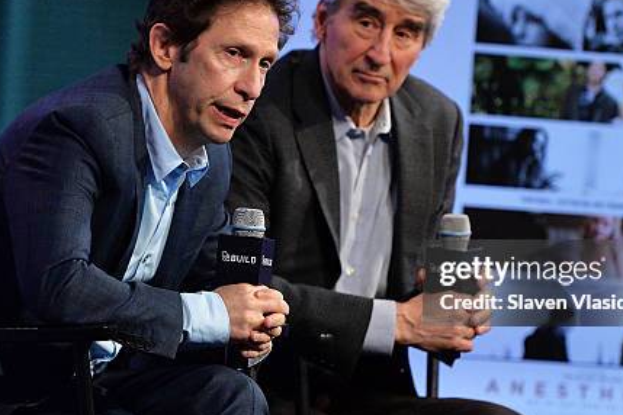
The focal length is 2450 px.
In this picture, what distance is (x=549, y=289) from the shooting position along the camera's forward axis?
5633 mm

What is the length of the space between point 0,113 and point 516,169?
215 centimetres

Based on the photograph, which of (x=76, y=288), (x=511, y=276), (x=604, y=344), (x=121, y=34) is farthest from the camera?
(x=121, y=34)

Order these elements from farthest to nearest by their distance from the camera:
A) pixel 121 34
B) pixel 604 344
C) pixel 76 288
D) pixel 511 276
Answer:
pixel 121 34, pixel 604 344, pixel 511 276, pixel 76 288

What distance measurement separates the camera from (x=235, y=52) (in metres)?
5.02

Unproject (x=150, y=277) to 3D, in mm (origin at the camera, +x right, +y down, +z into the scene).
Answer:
(-334, 146, 5075)

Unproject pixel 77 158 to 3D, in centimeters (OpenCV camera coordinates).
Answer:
(-44, -9, 461)

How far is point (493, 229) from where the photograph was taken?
8055 mm

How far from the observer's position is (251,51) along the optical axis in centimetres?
502

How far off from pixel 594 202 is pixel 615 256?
1.34 meters

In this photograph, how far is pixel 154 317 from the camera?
15.0ft

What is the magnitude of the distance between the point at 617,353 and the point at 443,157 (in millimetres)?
1961

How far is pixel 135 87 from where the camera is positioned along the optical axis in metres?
4.95

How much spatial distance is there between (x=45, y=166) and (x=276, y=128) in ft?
4.83

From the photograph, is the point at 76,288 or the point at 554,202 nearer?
the point at 76,288

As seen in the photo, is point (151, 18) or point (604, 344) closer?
point (151, 18)

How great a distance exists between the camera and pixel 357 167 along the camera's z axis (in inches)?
243

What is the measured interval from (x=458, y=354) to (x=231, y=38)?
1.23m

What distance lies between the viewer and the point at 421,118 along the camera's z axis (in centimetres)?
634

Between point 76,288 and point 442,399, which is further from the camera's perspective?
point 442,399

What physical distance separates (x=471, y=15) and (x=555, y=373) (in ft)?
4.00

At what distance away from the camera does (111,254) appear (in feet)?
15.9

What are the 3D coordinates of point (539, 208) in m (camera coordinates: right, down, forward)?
(0.75, 0.00, 8.06)
